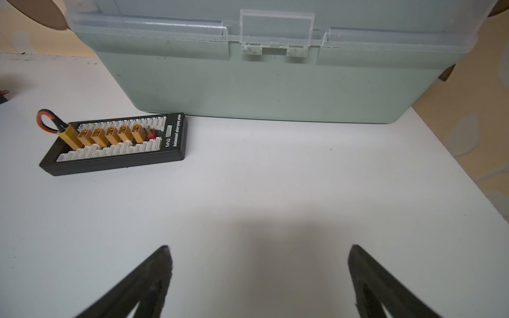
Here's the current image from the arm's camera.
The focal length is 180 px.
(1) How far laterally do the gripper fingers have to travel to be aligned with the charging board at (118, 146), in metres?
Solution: left by 0.165
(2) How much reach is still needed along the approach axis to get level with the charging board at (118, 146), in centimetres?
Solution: 12.7
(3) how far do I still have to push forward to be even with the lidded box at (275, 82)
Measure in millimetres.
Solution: 156
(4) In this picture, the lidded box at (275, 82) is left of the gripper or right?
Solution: right
